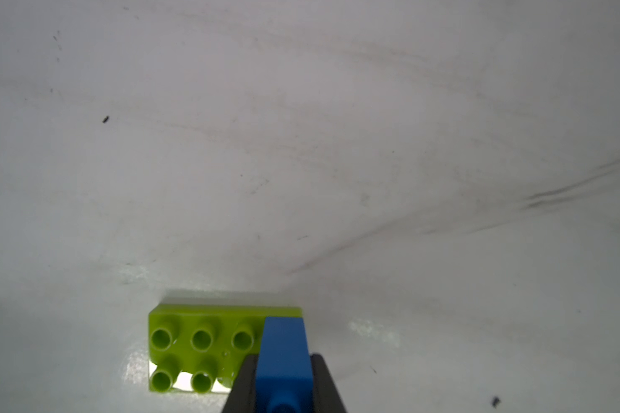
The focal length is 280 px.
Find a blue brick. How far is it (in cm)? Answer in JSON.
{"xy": [284, 377], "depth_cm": 7.3}
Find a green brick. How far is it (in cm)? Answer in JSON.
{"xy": [203, 338], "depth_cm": 11.4}
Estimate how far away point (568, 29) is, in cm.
11.7
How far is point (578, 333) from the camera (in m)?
0.122
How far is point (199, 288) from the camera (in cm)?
12.2
